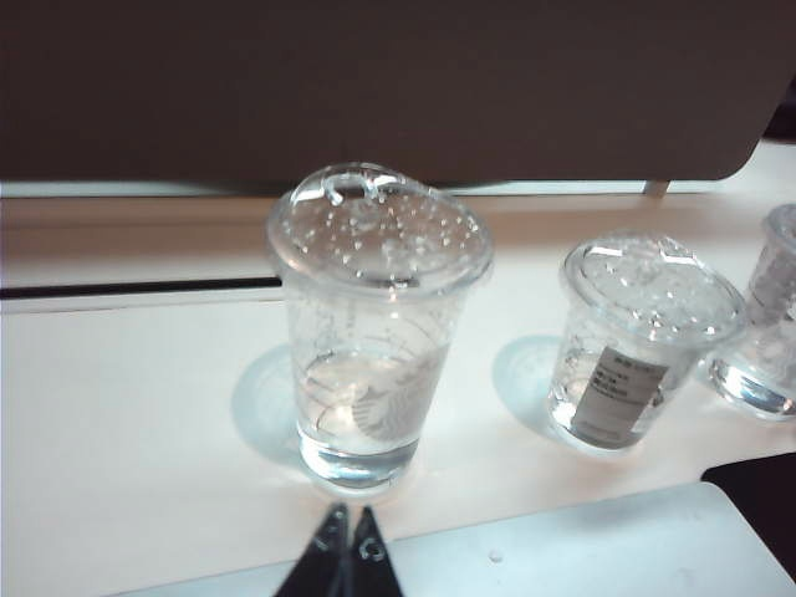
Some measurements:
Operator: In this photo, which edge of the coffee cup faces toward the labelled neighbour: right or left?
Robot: right
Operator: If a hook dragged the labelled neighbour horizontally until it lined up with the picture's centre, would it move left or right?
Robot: left
